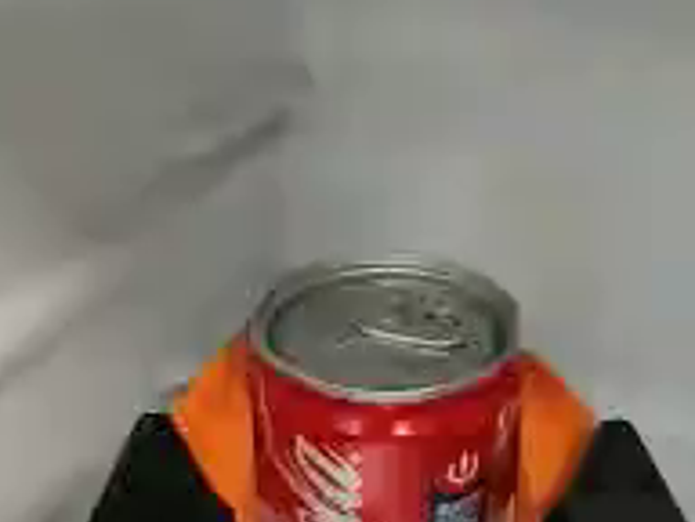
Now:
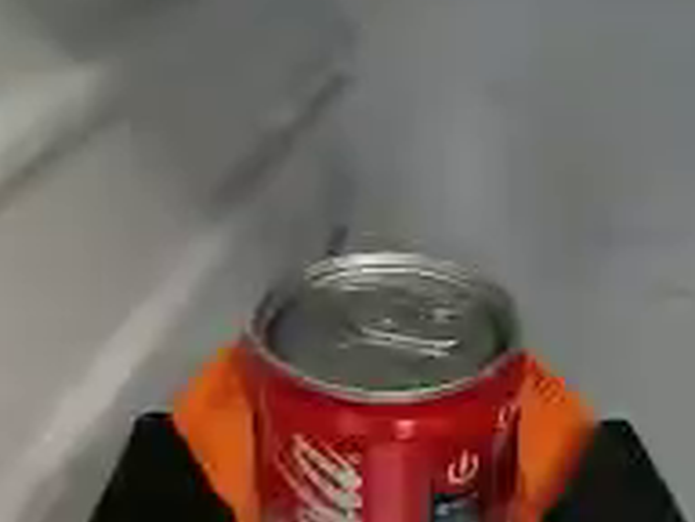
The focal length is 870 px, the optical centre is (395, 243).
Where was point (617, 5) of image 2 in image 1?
[637, 75]
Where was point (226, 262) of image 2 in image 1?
[78, 315]
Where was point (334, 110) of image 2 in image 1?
[273, 159]
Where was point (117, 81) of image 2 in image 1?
out of view
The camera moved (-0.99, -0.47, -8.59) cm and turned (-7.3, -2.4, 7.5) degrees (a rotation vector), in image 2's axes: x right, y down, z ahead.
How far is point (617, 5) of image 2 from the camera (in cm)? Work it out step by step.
In image 1: (637, 75)
Lens distortion: small
Without the rotation = (637, 75) rotated by (7.3, 2.4, -7.5) degrees = (654, -81)
Parallax in y = -81 - 5 = -86 px
Pixels from centre = -81 - 243 = -324 px
Depth = (focal length × move down - pixels from centre × move ahead) / parallax = (870 × (-0.47) - (-324) × (-8.59)) / (-86) = (-408.9 - 2783.16) / (-86) = -3192.06 / (-86) = 37.1 cm
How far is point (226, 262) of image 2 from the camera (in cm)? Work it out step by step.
In image 1: (78, 315)
Lens distortion: small
Without the rotation = (78, 315) rotated by (7.3, 2.4, -7.5) degrees = (125, 242)
Parallax in x = 125 - 226 = -101 px
Pixels from centre = 125 - 395 = -270 px
Depth = (focal length × move right - pixels from centre × move ahead) / parallax = (870 × (-0.99) - (-270) × (-8.59)) / (-101) = (-861.3 - 2319.3) / (-101) = -3180.6 / (-101) = 31.5 cm
